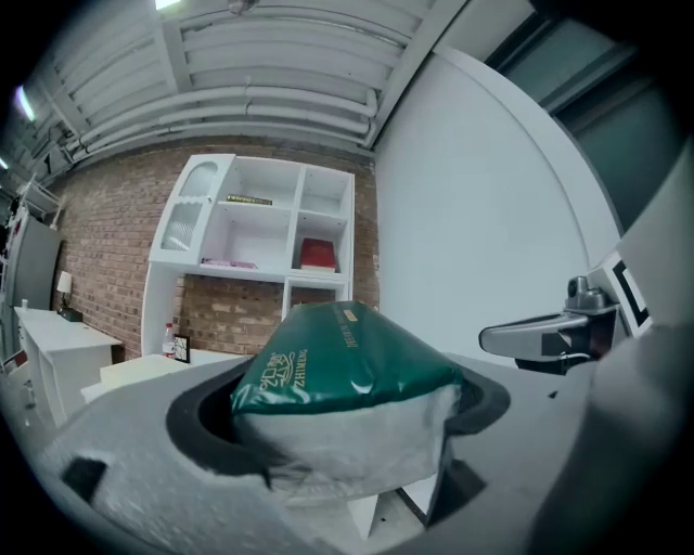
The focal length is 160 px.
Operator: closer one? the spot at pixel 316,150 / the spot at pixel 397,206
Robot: the spot at pixel 397,206
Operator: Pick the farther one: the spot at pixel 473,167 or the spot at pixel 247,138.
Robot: the spot at pixel 247,138
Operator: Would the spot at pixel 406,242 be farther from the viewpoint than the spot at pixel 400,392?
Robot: yes
